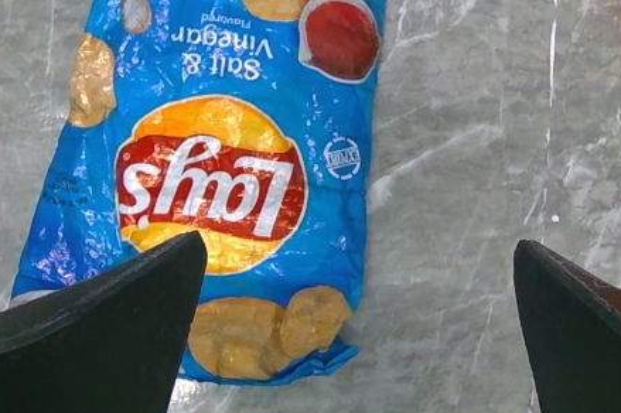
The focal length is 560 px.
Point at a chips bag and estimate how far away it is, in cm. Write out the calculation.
Location: (221, 92)
Edges: (71, 82), (369, 143)
Size in the image = sqrt((369 - 71)**2 + (143 - 82)**2) = 304 px
Actual size ~ 16.5 cm
Distance = focal length * actual size / size in the image = 560 * 16.5 / 304 = 30.4 cm
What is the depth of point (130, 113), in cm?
28.9
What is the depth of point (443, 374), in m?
0.347
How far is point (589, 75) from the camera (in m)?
0.385
